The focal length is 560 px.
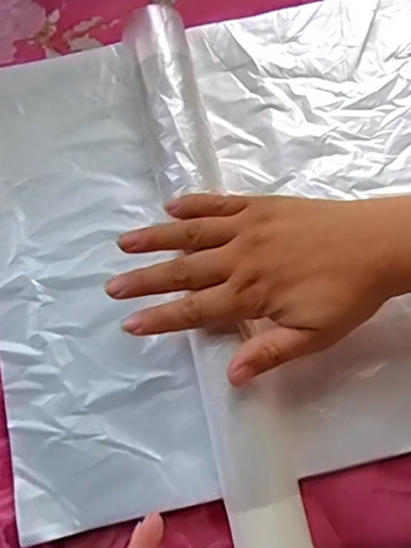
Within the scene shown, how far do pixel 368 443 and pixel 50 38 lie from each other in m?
0.35

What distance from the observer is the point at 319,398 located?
1.112 ft

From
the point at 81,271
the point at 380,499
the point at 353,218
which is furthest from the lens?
the point at 81,271

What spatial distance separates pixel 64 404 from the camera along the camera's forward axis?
35.4cm

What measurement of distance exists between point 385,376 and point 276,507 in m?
0.10

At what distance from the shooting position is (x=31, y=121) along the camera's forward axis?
392 millimetres

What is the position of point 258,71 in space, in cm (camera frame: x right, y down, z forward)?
(3.7, -14.0, 37.9)

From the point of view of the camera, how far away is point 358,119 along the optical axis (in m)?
0.36

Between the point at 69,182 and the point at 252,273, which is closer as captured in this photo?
the point at 252,273

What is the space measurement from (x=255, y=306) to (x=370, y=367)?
0.304ft

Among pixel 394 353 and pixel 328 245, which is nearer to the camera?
pixel 328 245

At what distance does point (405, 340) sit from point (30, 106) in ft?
0.96

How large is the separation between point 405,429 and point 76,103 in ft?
0.98

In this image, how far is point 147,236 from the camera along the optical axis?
32.1 centimetres

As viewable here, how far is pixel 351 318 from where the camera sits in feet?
0.93

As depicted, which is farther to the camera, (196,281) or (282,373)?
(282,373)

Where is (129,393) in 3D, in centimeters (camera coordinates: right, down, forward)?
(-4.4, 7.0, 35.3)

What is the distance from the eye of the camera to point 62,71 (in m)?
0.40

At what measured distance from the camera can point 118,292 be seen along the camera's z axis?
1.066ft

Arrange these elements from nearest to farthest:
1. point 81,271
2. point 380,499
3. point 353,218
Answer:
point 353,218 < point 380,499 < point 81,271

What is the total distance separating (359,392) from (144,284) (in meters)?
0.14

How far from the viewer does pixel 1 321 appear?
0.37 metres

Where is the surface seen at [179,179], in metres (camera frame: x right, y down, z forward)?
(-0.015, -0.056, 0.335)
